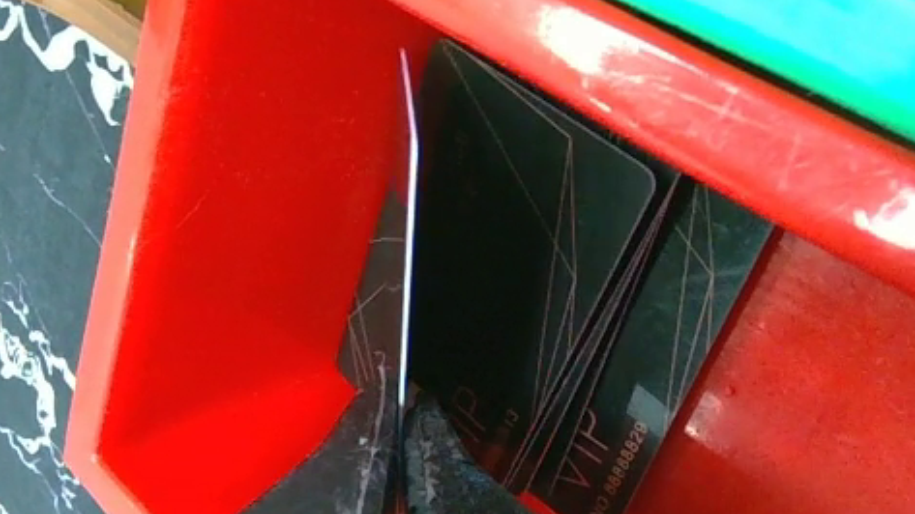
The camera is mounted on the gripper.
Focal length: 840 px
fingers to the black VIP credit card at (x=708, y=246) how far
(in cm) roughly 6.2 centimetres
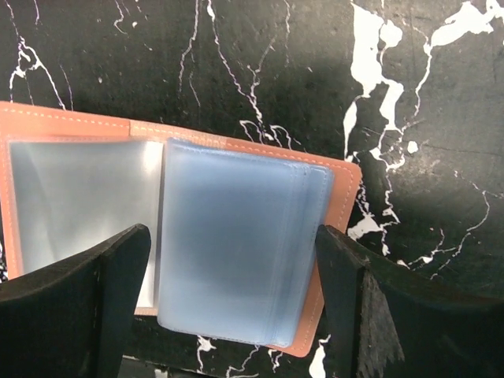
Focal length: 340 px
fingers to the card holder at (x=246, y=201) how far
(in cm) roughly 1.6 centimetres
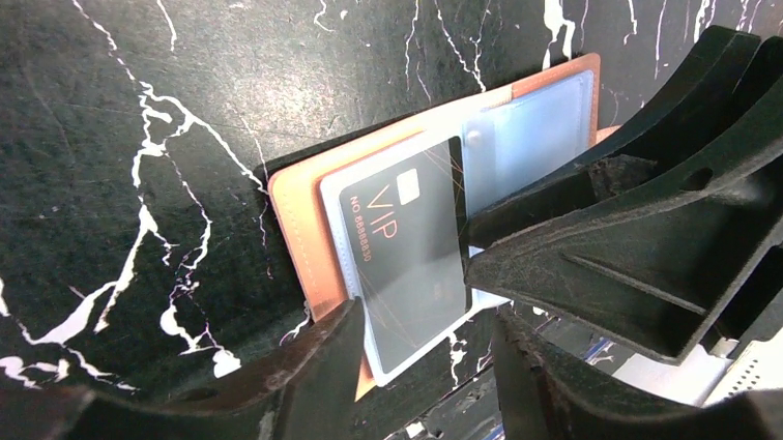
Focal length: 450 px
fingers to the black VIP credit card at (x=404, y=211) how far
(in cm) roughly 3.5 centimetres
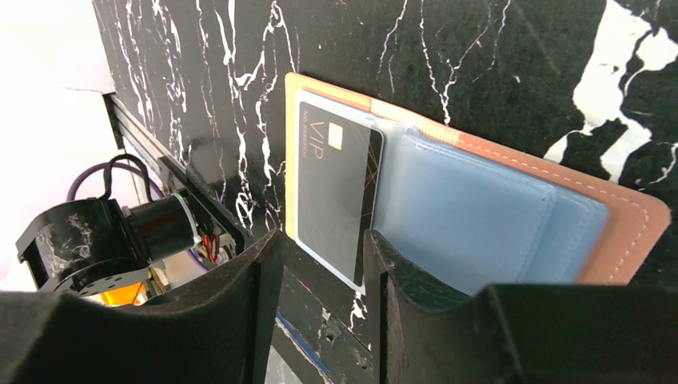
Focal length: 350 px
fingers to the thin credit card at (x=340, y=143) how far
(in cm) roughly 4.3 centimetres
